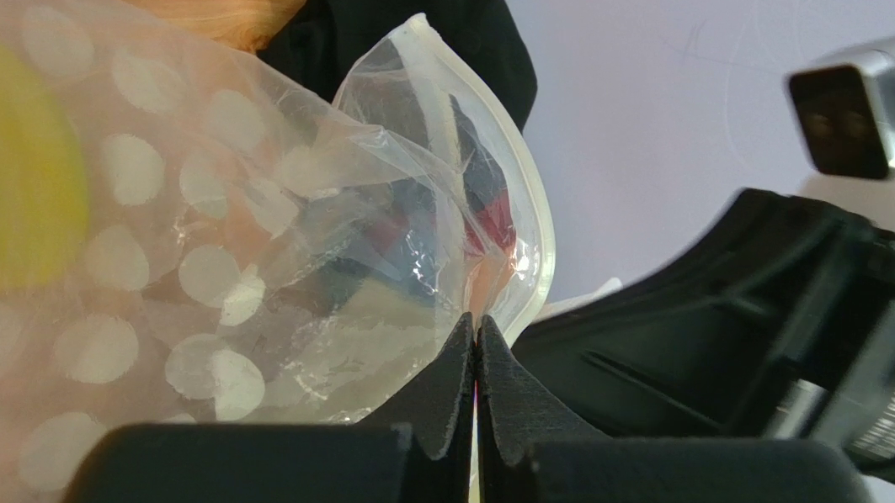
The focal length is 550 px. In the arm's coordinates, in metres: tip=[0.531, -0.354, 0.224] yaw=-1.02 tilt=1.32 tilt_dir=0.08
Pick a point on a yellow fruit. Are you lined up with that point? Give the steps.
Yellow fruit: pixel (9, 170)
Where the gripper would land if it went straight down: (91, 329)
Error right in the picture ~ -0.039 m
Error up in the picture ~ 0.064 m
Picture right, in the arm's axes = (cos(yaw), sin(yaw)) = (cos(-1.02), sin(-1.02)) = (0.523, -0.852)
Picture up, in the arm's axes = (-sin(yaw), cos(yaw)) = (0.852, 0.523)
Move = error right * picture right + error up * picture up = -0.039 * (0.523, -0.852) + 0.064 * (0.852, 0.523) = (0.034, 0.067) m
New position = tip + move = (0.531, -0.354) + (0.034, 0.067) = (0.565, -0.287) m
Length of the move = sqrt(0.034**2 + 0.067**2) = 0.075 m
Lined up (within 0.02 m)? 0.075 >= 0.02, so no
